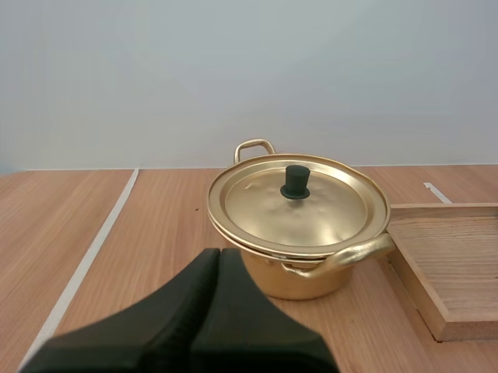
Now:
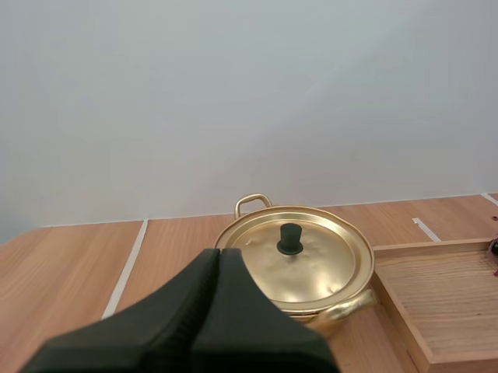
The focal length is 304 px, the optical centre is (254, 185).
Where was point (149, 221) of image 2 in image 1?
[140, 170]
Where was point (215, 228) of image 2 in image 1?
[211, 180]
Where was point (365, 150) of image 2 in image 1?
[379, 105]
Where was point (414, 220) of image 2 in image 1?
[425, 184]
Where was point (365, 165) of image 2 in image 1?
[377, 123]
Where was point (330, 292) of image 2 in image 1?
[339, 239]
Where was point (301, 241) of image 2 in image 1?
[308, 187]
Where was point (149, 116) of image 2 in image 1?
[144, 48]
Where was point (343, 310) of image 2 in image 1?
[356, 253]
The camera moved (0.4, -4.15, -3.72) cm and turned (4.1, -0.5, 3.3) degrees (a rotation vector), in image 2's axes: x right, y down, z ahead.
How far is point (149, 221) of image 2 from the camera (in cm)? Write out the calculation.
In image 1: (140, 170)
Lens distortion: small
Without the rotation = (140, 170) rotated by (-4.1, 0.5, -3.3) degrees = (143, 198)
Shift in y = 198 - 221 = -23 px
Pixels from centre = 198 - 185 = 13 px
Depth = (focal length · move down - pixels from centre · move ahead) / shift = (304 · (-4.15) - 13 · (-3.72)) / (-23) = (-1261.6 - (-48.36)) / (-23) = -1213.24 / (-23) = 52.7 cm
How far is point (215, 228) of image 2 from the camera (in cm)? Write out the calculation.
In image 1: (211, 180)
Lens distortion: small
Without the rotation = (211, 180) rotated by (-4.1, 0.5, -3.3) degrees = (214, 204)
Shift in y = 204 - 228 = -24 px
Pixels from centre = 204 - 185 = 19 px
Depth = (focal length · move down - pixels from centre · move ahead) / shift = (304 · (-4.15) - 19 · (-3.72)) / (-24) = (-1261.6 - (-70.68)) / (-24) = -1190.92 / (-24) = 49.6 cm
